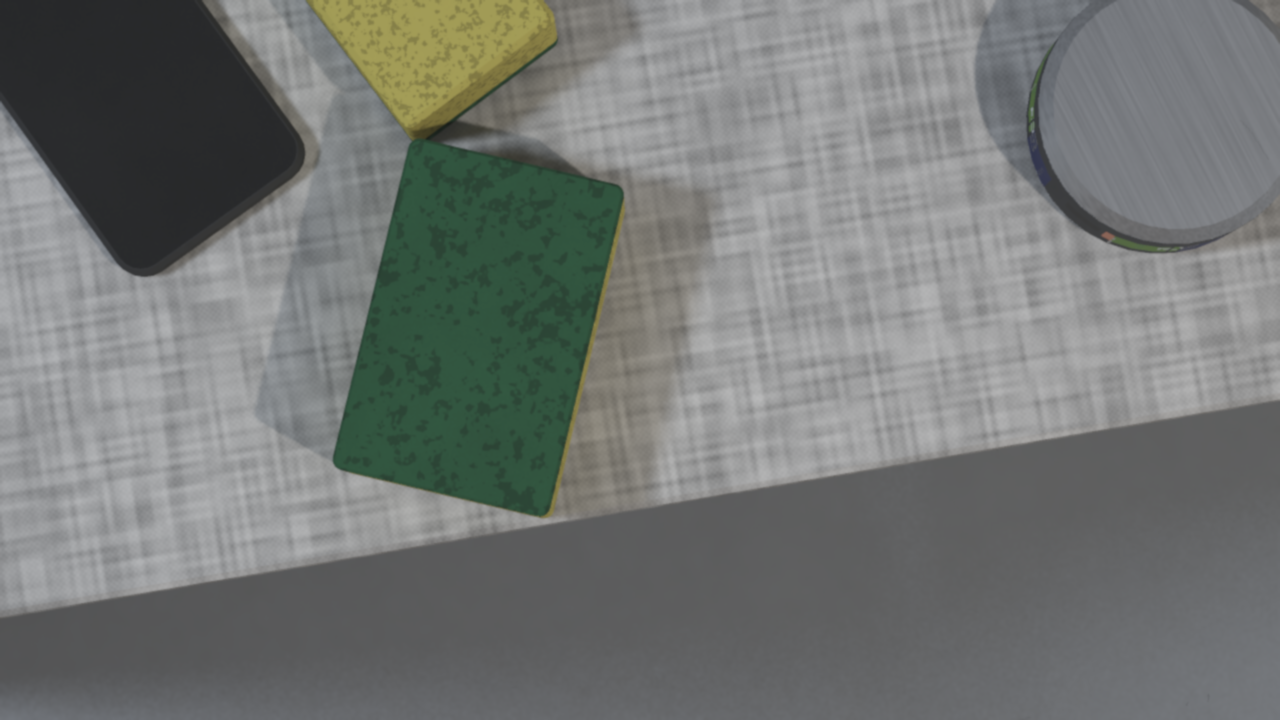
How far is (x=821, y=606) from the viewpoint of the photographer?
1745 millimetres

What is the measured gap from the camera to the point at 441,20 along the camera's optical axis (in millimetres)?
808

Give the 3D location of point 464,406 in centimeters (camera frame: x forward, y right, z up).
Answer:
(79.7, -5.4, -1.4)

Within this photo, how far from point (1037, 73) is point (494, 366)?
0.658 ft

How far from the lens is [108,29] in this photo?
83.8 cm

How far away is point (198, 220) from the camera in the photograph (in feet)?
2.734

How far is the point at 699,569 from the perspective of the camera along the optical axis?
1747 millimetres

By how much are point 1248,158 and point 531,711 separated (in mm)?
1014

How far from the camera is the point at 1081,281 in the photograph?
840mm

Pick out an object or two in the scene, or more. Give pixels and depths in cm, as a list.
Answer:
- can [1159,121]: 80.8 cm

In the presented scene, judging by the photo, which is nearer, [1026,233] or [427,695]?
[1026,233]

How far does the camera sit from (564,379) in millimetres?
797

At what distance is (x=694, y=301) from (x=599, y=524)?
92.0 centimetres

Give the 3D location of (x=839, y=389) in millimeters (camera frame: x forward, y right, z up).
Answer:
(837, 65, -10)

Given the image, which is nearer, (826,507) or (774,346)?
(774,346)

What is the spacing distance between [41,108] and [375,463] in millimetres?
165

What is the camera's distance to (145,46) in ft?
2.748
